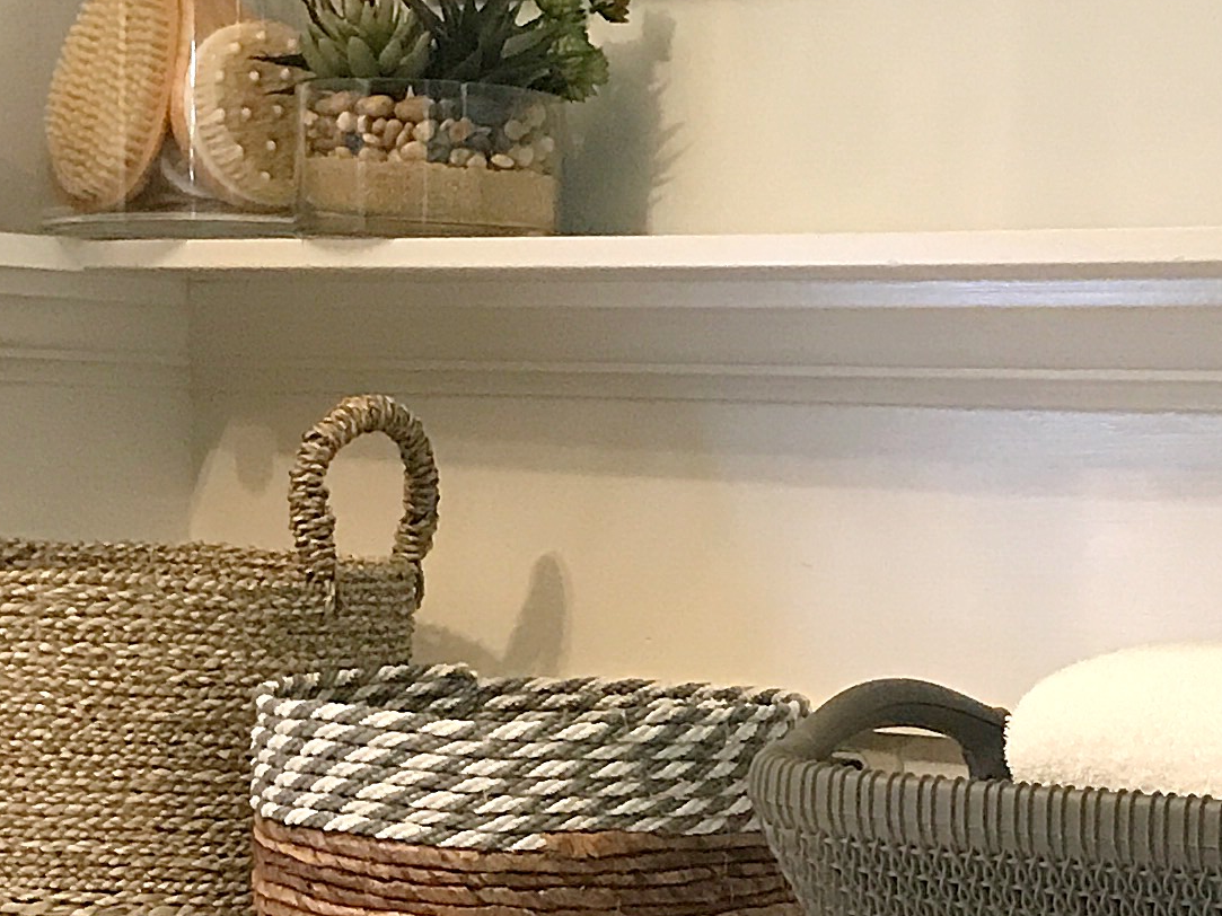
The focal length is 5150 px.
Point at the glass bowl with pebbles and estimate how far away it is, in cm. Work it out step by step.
Pixel: (445, 105)
Endpoints: (304, 165), (626, 15)
Apparent size = √((626 − 304)² + (165 − 15)²) = 355 px
Real size ≈ 18.0 cm
Depth = focal length × real size ÷ apparent size = 5150 × 18.0 ÷ 355 = 261.1 cm
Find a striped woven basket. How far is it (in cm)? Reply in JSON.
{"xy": [35, 792], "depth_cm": 248.9}
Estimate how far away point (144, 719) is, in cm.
249.7
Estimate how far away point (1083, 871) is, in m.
2.05
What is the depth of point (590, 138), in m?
2.70
